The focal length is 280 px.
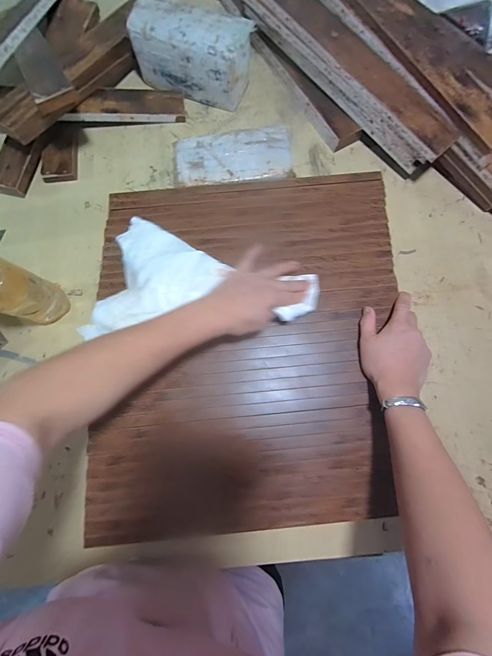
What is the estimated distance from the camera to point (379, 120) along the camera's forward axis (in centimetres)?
49.2

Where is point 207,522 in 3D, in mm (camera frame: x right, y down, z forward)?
(-51, 258, 366)

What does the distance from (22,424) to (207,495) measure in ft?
0.812

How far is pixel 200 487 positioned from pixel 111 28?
87.1 cm

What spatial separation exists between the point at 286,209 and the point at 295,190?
41mm

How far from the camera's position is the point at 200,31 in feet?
1.604

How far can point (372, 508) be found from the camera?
36.1cm

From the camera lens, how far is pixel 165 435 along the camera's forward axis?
0.387 metres

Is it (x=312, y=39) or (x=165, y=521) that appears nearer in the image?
(x=165, y=521)

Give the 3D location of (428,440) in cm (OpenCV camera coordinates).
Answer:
(20.1, 12.3, 30.3)

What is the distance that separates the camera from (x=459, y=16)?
46.7 cm

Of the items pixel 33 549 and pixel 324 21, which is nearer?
pixel 33 549

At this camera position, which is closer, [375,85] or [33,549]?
[33,549]

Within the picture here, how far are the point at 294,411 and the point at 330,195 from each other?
1.181ft

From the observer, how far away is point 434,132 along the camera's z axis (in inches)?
18.21

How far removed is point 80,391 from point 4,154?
0.560m

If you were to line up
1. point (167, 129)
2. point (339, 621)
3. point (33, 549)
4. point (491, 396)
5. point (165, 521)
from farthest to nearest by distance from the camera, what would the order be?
point (339, 621), point (167, 129), point (491, 396), point (33, 549), point (165, 521)

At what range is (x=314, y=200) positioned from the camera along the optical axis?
1.530 ft

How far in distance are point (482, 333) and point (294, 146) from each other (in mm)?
491

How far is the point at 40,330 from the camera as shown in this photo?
48.6cm

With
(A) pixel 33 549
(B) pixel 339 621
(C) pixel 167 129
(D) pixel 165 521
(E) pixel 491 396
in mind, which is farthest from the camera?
(B) pixel 339 621

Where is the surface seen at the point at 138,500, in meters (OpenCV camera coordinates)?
(-0.143, 0.231, 0.368)

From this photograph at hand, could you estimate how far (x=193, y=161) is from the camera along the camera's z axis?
48.1 cm
